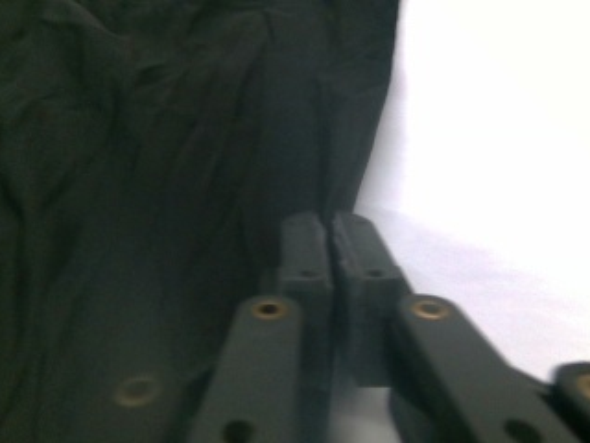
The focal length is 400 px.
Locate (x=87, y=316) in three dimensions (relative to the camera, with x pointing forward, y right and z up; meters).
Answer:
(0.123, -0.064, -0.030)

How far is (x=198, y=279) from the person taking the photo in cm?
12.6

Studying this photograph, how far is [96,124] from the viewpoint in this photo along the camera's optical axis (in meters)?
0.172

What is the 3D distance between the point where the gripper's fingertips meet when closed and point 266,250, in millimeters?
21

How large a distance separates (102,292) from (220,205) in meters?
0.048

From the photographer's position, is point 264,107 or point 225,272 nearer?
point 225,272

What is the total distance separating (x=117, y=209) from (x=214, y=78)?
0.226ft

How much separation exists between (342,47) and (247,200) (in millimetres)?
81

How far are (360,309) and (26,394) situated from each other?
0.096m

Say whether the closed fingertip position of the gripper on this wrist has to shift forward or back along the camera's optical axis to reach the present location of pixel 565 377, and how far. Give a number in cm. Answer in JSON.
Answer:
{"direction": "back", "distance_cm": 5.7}

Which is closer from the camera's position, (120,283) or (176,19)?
(120,283)

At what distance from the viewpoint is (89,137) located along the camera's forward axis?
0.556ft

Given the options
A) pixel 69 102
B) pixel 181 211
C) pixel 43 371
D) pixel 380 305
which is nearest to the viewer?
pixel 380 305

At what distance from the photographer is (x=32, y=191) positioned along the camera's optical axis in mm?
159

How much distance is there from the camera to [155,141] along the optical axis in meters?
0.161

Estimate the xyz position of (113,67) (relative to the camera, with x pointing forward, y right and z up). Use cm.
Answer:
(18.2, -8.3, 7.1)

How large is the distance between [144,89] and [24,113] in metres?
0.059

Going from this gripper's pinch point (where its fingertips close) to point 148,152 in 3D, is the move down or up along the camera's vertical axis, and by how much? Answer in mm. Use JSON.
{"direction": "up", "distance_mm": 34}

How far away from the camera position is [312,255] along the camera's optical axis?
8.5cm

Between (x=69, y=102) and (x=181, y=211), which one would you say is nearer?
(x=181, y=211)

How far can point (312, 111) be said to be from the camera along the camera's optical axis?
0.150 meters

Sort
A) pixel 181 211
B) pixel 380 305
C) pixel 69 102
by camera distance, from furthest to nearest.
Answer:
pixel 69 102 → pixel 181 211 → pixel 380 305

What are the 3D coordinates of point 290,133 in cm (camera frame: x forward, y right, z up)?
(14.8, -0.2, 3.2)

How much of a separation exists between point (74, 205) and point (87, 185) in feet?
0.035

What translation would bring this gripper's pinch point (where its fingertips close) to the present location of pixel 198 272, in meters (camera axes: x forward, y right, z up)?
(0.016, -0.038, -0.010)

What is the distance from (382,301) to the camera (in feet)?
0.249

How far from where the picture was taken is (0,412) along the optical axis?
105mm
